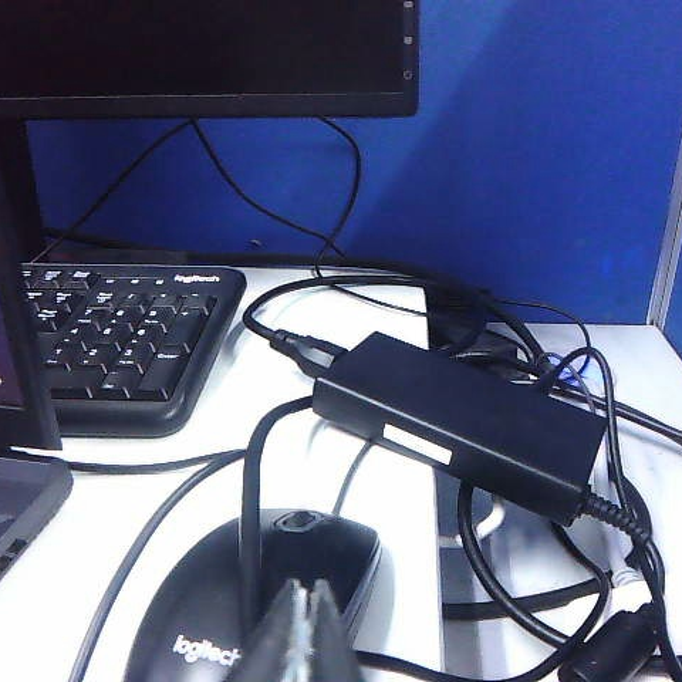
Relative to where the gripper currently aims, the black Logitech mouse at column 223, row 611 lies 1 inch left and 3 inches down.
The black power adapter at column 466, row 421 is located 8 inches from the end effector's fingertips.
Counting only the direction the gripper points, the black Logitech mouse at column 223, row 611 is ahead of the jaw tips by 2 inches.
